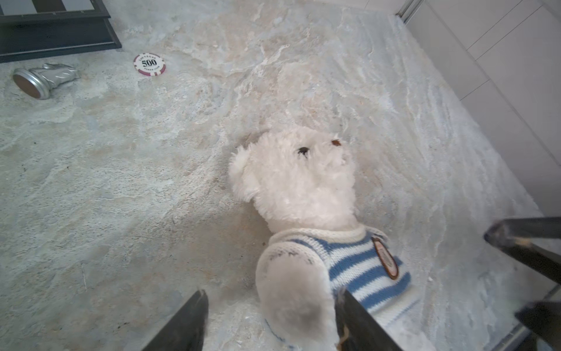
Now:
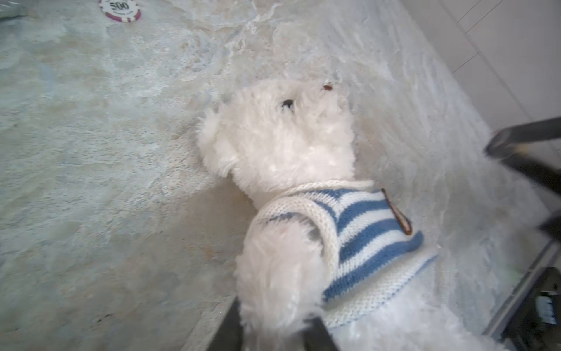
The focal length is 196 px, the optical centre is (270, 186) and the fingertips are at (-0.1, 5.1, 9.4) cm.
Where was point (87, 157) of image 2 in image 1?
[117, 192]
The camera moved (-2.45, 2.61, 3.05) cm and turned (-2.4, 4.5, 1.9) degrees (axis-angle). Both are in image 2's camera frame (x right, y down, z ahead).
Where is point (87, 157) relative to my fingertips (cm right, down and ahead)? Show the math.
Match in image 1: (117, 192)
Lens distortion: small, but non-square pixels can throw off triangulation
Depth by eye ≈ 16.7 cm
Right of the camera ≈ -15.6 cm
Down from the camera ≈ -2.3 cm
From the fingertips = (right, down, depth) − fingertips = (-15.6, -2.3, 16.7) − (-0.1, 5.1, 9.4) = (-15.5, -7.4, 7.3) cm
Would the fingertips close on that exact spot? no
